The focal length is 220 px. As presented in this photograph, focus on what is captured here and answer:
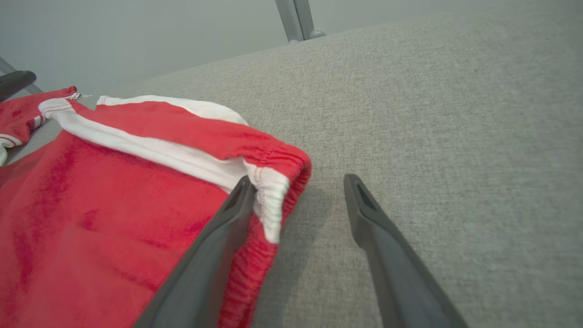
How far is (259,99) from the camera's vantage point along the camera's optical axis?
0.589 feet

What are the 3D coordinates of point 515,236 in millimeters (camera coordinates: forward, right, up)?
(79, 82, -27)

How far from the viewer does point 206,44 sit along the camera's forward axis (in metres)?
0.567

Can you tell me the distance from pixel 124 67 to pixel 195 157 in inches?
29.09

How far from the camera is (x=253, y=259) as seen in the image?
0.093m

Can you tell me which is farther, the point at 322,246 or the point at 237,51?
the point at 237,51

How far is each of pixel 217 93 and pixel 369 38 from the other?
0.145m

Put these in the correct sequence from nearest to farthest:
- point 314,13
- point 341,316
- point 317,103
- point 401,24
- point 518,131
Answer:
point 341,316, point 518,131, point 317,103, point 401,24, point 314,13

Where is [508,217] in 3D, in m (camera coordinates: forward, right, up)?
(0.083, 0.083, -0.021)

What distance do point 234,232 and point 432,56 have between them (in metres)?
0.172

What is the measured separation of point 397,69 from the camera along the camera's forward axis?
0.509 feet

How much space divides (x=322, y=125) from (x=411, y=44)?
105 millimetres

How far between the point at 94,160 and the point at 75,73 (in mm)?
800

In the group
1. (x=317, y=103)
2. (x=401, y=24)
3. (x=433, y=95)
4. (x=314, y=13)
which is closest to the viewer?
(x=433, y=95)

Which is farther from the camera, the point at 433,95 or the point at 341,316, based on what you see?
the point at 433,95

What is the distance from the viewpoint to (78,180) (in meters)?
0.159

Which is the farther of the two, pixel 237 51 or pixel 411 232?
pixel 237 51

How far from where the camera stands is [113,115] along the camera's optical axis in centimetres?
17.0

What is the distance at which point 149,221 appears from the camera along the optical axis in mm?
123

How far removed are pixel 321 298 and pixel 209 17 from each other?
24.25 inches

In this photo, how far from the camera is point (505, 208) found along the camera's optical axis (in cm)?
8.5

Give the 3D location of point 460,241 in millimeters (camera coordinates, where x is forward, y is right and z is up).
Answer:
(83, 64, -30)

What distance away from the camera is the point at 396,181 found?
0.105 metres
